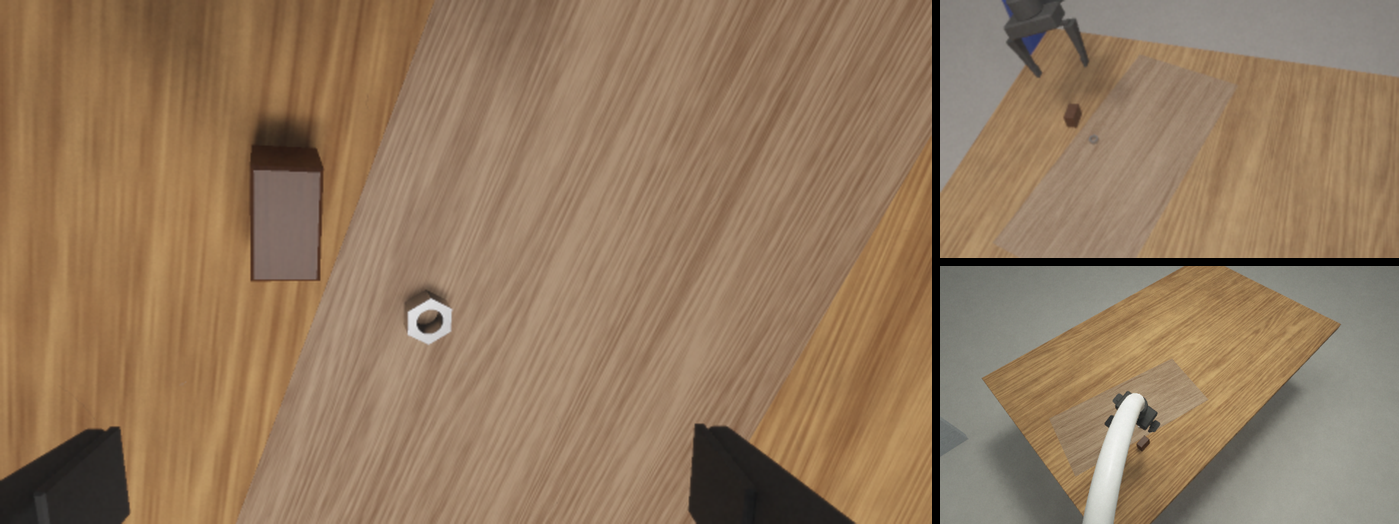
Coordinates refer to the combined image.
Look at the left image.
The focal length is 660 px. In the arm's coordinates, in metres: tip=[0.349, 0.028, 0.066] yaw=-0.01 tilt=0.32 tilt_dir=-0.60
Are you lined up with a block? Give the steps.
Block: at (285, 213)
Going straight down, the gripper lands at: (329, 207)
Error right in the image: about -0.017 m
Error up in the image: about 0.011 m
Image right, in the arm's axes = (cos(yaw), sin(yaw)) = (cos(-0.01), sin(-0.01)) = (1.000, -0.010)
Image up, in the arm's axes = (-sin(yaw), cos(yaw)) = (0.010, 1.000)
Move = error right * image right + error up * image up = -0.017 * (1.000, -0.010) + 0.011 * (0.010, 1.000) = (-0.017, 0.011) m
New position = tip + move = (0.349, 0.028) + (-0.017, 0.011) = (0.332, 0.039) m
Distance to move = sqrt((-0.017)^2 + 0.011^2) = 0.02025 m
Lined up (within 0.02 m)? 0.02025 >= 0.02, so no
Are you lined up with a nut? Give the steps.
Nut: at (430, 328)
Going straight down, the gripper lands at: (329, 207)
Error right in the image: about 0.040 m
Error up in the image: about -0.059 m
Image right, in the arm's axes = (cos(yaw), sin(yaw)) = (cos(-0.01), sin(-0.01)) = (1.000, -0.010)
Image up, in the arm's axes = (-sin(yaw), cos(yaw)) = (0.010, 1.000)
Move = error right * image right + error up * image up = 0.040 * (1.000, -0.010) + (-0.059) * (0.010, 1.000) = (0.039, -0.059) m
New position = tip + move = (0.349, 0.028) + (0.039, -0.059) = (0.388, -0.031) m
Distance to move = sqrt(0.039^2 + (-0.059)^2) = 0.071 m
Lined up (within 0.02 m)? 0.071 >= 0.02, so no
